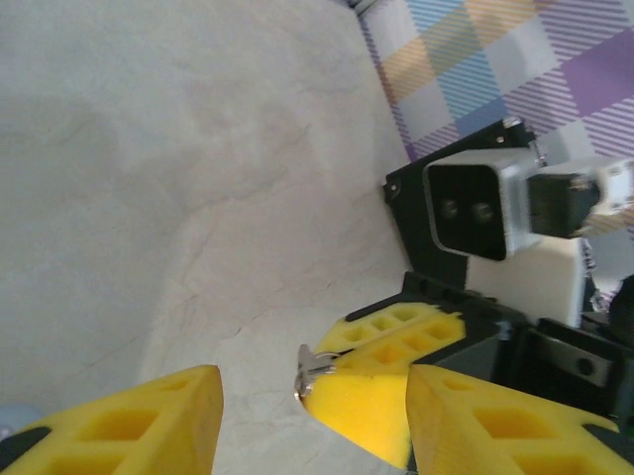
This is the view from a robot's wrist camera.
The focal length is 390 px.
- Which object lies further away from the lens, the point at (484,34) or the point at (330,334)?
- The point at (484,34).
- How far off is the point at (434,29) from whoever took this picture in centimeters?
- About 69.9 centimetres.
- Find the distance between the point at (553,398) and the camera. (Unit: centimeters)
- About 14.5 centimetres.
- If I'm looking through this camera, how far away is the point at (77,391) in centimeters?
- About 26.9 centimetres.
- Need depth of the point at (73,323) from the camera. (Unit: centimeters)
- About 27.8 centimetres.
